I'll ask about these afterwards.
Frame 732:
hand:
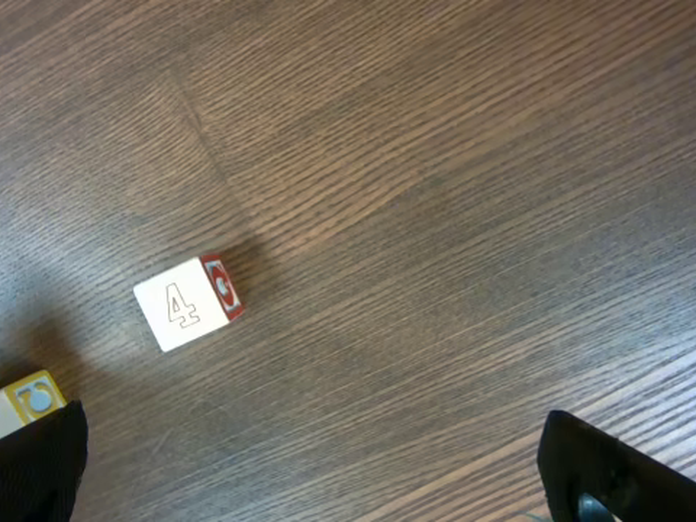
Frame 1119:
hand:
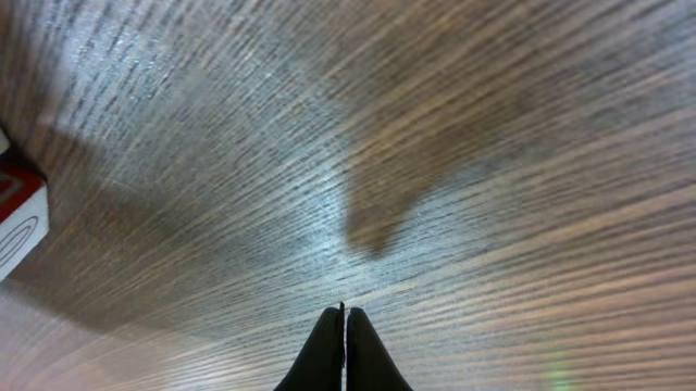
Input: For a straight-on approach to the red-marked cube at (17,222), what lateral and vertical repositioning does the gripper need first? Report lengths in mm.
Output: The offset is 88 mm to the left and 25 mm up.
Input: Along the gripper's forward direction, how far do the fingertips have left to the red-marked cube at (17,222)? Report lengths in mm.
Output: Approx. 10 mm.
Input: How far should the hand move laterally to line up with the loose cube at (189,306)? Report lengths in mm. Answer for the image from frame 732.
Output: About 49 mm to the left.
